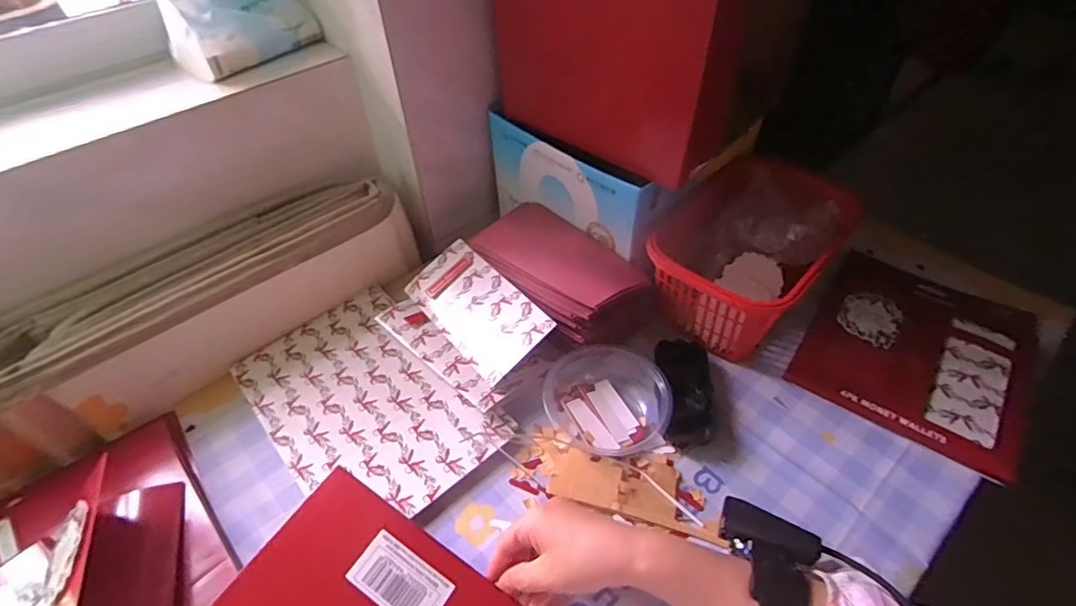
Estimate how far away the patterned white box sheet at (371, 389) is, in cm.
53.8
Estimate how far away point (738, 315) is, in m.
0.523
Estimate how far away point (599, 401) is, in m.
0.500
